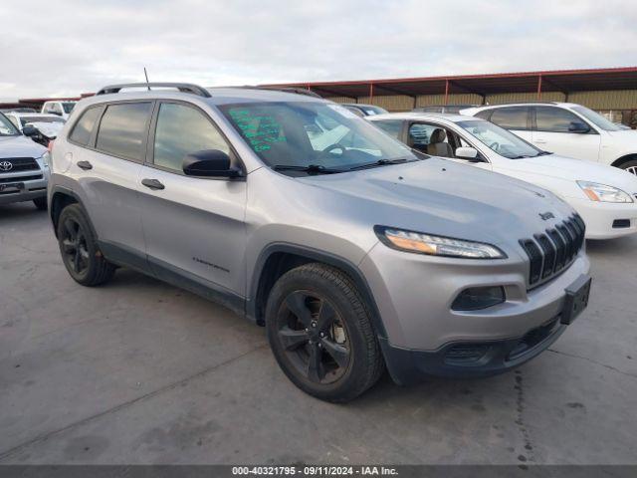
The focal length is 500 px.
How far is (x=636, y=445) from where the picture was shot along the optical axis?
2406 mm

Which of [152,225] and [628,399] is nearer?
[628,399]

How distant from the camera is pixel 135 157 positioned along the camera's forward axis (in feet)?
12.2

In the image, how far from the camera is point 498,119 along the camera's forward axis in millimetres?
8469

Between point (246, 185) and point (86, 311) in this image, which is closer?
point (246, 185)

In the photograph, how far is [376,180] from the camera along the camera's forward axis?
2.92 meters

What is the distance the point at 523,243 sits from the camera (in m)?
2.43

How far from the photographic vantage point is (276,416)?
2660 mm

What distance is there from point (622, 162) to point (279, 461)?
768 centimetres

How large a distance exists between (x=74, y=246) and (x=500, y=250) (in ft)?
12.5

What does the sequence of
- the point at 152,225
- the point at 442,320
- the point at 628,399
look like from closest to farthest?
the point at 442,320
the point at 628,399
the point at 152,225

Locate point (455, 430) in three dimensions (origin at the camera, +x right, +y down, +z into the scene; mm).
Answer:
(701, 982, 2545)

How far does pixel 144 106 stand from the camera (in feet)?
12.4

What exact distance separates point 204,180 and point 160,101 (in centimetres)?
91

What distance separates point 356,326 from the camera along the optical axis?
8.00 ft

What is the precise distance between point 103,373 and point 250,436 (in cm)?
118

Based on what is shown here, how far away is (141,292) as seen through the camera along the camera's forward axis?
4473 millimetres

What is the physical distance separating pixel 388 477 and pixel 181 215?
2.03 metres

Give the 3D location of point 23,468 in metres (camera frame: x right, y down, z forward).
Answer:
(-1.37, 1.07, 2.31)

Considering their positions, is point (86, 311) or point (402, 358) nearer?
point (402, 358)

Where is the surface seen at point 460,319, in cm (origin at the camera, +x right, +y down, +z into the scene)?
(64, 36, 225)

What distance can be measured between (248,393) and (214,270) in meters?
0.81

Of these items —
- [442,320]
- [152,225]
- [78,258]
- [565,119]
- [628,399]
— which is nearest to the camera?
[442,320]
